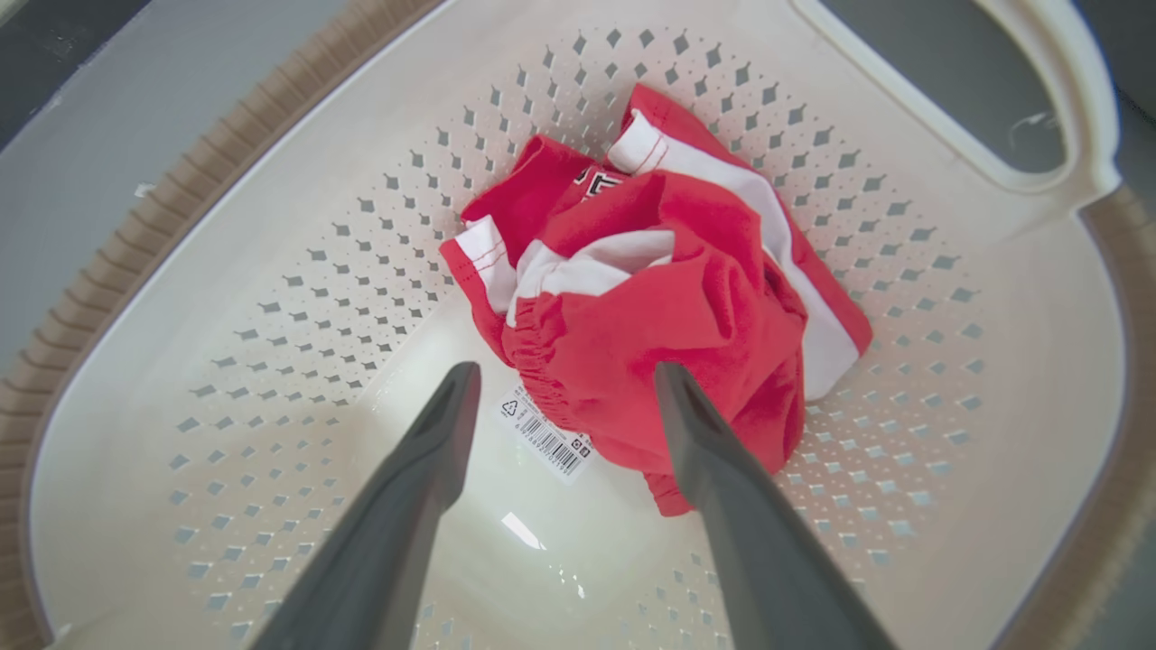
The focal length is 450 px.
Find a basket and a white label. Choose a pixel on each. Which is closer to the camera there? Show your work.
Basket: at (255, 335), depth ≈ 16.8 cm
White label: at (564, 450), depth ≈ 23.9 cm
Comparison: 16.8 < 23.9
Answer: basket
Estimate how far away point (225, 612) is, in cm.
14.7
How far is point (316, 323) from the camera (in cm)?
19.2
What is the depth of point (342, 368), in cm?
22.5
